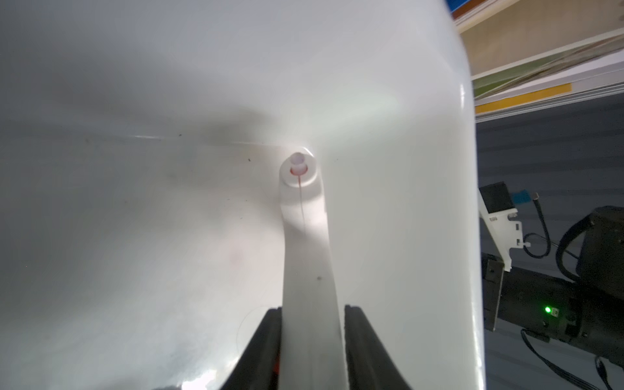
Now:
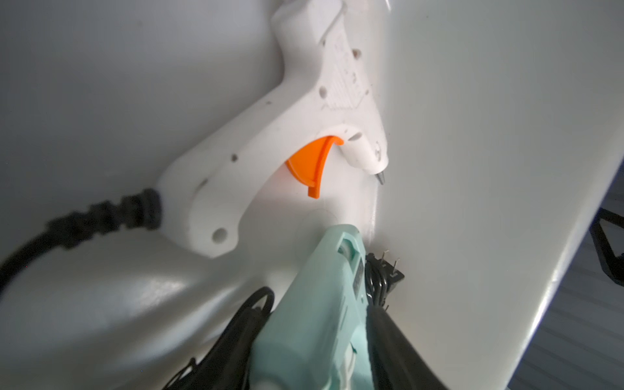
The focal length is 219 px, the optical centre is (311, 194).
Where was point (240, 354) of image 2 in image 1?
on the gripper
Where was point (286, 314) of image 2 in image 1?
out of view
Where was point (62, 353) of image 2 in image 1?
out of view
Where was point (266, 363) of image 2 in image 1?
out of view
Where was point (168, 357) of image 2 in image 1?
out of view
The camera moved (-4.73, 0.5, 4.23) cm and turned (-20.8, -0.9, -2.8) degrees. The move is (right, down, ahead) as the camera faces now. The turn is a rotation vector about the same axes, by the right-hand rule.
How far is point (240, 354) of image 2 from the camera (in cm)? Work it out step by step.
In image 1: it moves with the camera, so can't triangulate
Depth by eye ~ 7.0 cm
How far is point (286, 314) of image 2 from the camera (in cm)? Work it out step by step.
In image 1: out of view, so can't triangulate
Depth by eye ~ 7.5 cm
